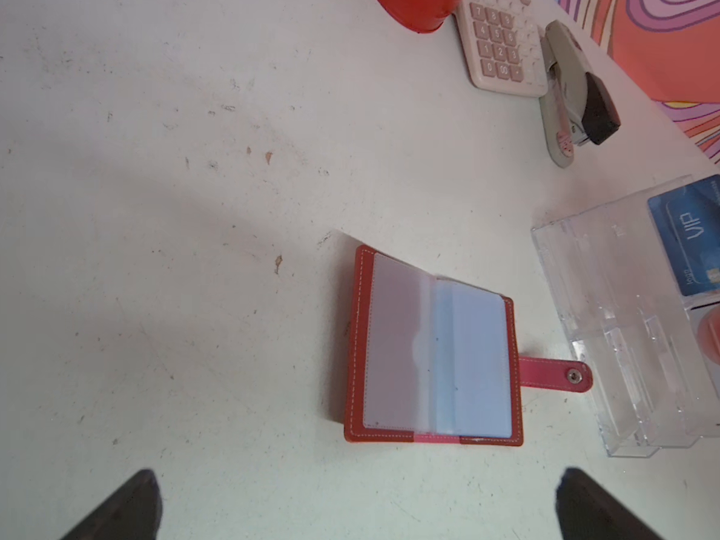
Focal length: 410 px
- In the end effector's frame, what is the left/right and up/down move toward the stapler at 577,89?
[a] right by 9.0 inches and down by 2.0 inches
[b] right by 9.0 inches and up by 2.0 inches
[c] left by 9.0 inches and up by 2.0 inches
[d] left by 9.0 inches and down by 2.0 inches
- b
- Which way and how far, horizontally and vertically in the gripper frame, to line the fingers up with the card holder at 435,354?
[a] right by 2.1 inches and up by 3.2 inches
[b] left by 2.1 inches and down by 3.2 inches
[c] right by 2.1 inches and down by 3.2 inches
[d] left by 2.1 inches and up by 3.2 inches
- c
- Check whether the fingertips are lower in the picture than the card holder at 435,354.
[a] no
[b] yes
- b
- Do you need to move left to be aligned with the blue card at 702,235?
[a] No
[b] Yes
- a
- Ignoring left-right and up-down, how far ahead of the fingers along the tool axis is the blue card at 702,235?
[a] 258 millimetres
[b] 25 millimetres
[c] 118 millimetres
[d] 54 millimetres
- a
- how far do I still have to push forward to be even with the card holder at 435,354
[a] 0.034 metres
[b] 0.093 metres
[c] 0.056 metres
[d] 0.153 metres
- d
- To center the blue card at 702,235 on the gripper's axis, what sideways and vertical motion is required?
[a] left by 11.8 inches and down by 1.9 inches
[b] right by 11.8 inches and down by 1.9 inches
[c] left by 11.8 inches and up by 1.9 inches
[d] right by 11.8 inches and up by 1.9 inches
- b
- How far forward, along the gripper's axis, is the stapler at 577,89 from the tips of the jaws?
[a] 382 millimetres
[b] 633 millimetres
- a
